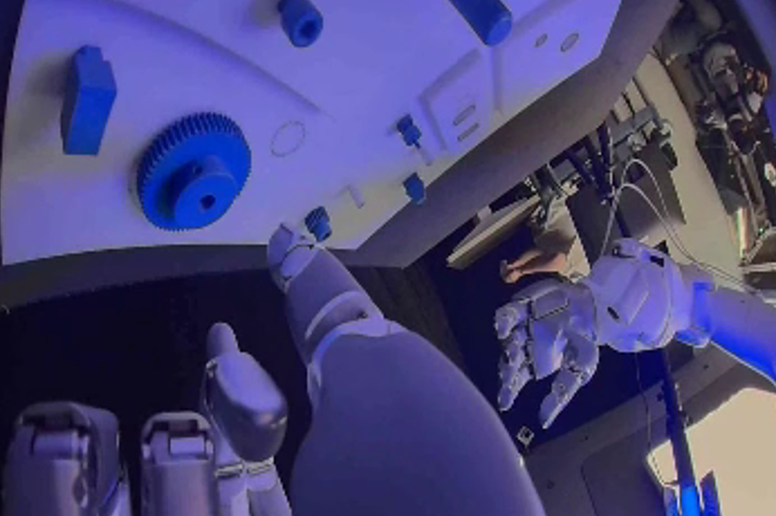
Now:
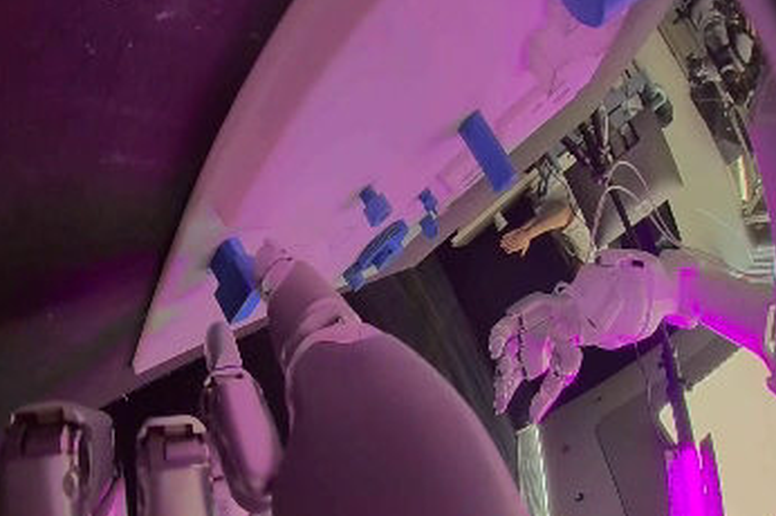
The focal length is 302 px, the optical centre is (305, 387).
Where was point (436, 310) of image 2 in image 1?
[426, 331]
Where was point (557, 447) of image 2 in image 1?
[541, 482]
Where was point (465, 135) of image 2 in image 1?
out of view
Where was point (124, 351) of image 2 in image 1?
out of view
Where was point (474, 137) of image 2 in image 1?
out of view
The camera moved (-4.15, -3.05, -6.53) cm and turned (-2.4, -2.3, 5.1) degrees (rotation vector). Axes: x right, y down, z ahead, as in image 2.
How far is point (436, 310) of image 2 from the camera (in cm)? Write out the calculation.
Match in image 1: (426, 331)
Lens distortion: too large to triangulate
Depth by eye ≈ 185.1 cm
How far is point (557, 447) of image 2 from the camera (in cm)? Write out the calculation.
Match in image 1: (541, 482)
Lens distortion: too large to triangulate
Depth by eye ≈ 195.5 cm
